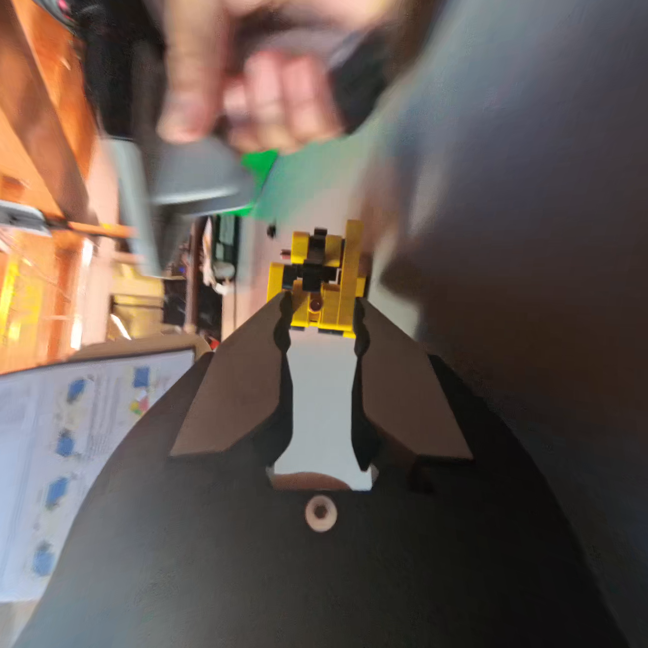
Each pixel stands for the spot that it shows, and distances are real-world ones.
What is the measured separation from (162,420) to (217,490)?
0.084 feet

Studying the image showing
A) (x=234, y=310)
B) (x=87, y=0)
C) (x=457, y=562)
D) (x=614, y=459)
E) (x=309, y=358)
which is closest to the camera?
(x=457, y=562)

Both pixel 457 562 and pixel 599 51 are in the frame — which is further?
pixel 599 51

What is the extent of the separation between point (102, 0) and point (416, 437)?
196mm

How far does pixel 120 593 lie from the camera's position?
4.1 cm

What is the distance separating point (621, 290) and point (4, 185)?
6864 mm

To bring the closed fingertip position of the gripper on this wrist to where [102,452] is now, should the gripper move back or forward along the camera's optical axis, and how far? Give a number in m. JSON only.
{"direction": "forward", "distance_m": 0.224}

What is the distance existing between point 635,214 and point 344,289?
97mm

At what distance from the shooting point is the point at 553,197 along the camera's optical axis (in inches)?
3.27

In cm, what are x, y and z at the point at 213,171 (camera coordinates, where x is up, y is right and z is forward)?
(7.7, -5.5, 13.7)

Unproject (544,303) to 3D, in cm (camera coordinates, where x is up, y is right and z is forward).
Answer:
(0.6, 6.8, 8.3)

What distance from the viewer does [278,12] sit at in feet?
0.39

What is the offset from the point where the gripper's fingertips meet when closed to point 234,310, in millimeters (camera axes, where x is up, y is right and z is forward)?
(13, -183, 405)

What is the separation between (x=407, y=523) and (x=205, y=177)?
158 mm

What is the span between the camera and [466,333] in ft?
0.34

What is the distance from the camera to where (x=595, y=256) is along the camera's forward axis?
0.242ft

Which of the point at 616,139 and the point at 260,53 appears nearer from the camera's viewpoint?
the point at 616,139

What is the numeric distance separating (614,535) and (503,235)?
8.8cm

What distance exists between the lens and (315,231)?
0.489 ft

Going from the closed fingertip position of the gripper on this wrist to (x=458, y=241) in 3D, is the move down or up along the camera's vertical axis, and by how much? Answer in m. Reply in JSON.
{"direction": "up", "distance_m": 0.019}

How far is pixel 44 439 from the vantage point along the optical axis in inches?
15.25

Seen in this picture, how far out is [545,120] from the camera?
86 millimetres

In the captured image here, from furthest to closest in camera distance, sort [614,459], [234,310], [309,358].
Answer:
[234,310], [309,358], [614,459]

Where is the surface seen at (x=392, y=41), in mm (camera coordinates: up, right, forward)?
(145, 35, 140)

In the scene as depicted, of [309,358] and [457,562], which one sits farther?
[309,358]

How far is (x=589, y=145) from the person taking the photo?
7.6 centimetres

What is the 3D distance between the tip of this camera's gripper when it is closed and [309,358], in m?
0.09
